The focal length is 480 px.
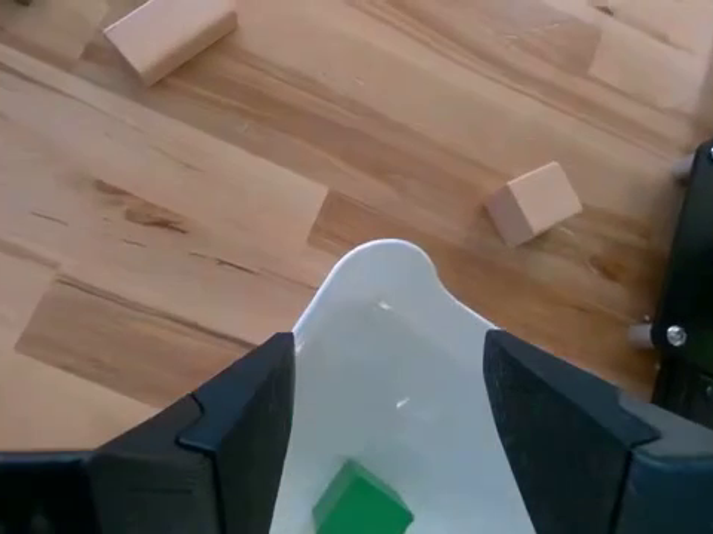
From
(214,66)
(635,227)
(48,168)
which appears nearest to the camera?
(48,168)

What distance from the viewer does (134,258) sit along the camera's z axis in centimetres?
23.6

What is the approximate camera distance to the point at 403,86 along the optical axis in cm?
27.5

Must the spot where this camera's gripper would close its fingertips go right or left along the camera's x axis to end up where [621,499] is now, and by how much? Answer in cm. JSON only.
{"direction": "right", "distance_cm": 2.5}

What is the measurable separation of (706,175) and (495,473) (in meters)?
0.20

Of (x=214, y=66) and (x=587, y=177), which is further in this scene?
(x=587, y=177)

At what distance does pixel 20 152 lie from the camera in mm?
236

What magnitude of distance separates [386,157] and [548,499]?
21.2cm

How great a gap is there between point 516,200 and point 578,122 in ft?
0.30

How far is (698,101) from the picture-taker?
30.6 centimetres

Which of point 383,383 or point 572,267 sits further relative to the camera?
point 572,267

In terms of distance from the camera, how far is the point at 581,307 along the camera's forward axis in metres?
0.27

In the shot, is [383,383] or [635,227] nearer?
[383,383]

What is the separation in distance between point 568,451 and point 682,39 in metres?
0.35

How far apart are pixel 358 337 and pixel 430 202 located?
84mm

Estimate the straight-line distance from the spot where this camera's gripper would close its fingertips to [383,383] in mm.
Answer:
137

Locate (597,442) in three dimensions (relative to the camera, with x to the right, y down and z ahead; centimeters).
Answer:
(3.3, 2.4, 6.6)

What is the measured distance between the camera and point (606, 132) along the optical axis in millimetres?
291

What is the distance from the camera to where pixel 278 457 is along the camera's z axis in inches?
3.54

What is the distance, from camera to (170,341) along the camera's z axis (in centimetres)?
23.2

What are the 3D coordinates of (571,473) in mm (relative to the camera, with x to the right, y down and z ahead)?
(32, 31, 72)

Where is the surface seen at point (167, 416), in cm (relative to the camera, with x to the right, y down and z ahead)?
(-2.7, 2.1, 6.8)

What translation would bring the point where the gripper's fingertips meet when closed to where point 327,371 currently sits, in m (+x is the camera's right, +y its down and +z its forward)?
(-0.023, 0.033, 0.128)

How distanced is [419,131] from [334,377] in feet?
0.47

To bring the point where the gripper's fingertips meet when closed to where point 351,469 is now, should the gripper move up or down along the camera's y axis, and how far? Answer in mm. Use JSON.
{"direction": "down", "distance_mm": 76}

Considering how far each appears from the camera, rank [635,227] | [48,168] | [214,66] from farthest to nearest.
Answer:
[635,227] → [214,66] → [48,168]

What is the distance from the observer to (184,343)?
233 mm
